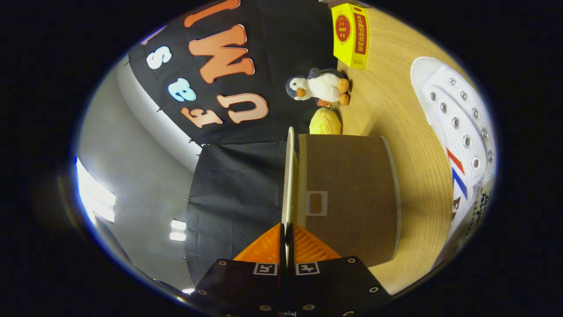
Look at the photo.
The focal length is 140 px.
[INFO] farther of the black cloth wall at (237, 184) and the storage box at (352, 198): The black cloth wall.
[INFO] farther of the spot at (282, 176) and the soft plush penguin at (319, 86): The spot at (282, 176).
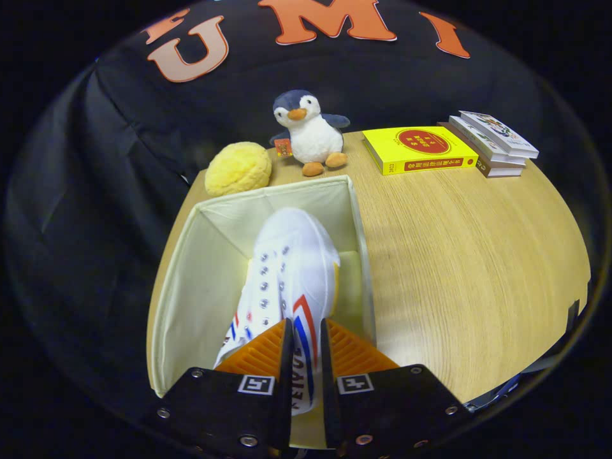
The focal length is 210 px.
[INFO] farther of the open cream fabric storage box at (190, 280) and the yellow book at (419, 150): The yellow book.
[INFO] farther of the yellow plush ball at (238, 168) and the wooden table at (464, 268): The yellow plush ball.
